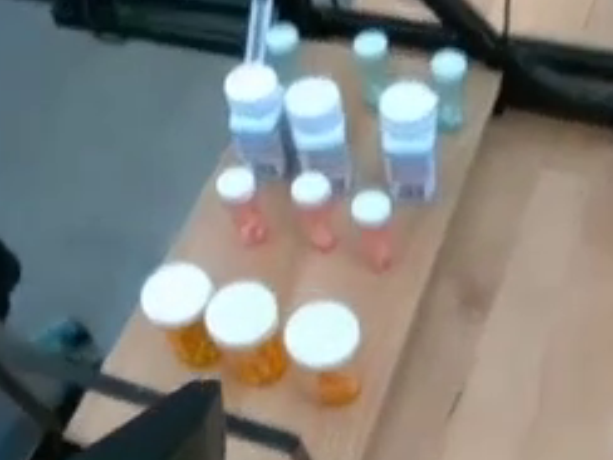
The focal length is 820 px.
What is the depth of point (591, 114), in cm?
70.3
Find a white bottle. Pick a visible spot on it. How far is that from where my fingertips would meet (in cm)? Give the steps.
Where the fingertips would meet: at (441, 414), depth ≈ 10.9 cm
White bottle: at (252, 91), depth ≈ 59.1 cm
Forward = object depth − fingertip depth = 59.1 − 10.9 = 48.2 cm
Right of the fingertips ≈ -9.0 cm
Down from the fingertips ≈ -15.2 cm
Distance = √(forward² + right² + down²) = √(48.2² + (-9.0)² + (-15.2)²) = 51.3 cm
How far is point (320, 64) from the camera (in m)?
0.728
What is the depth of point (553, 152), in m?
0.697
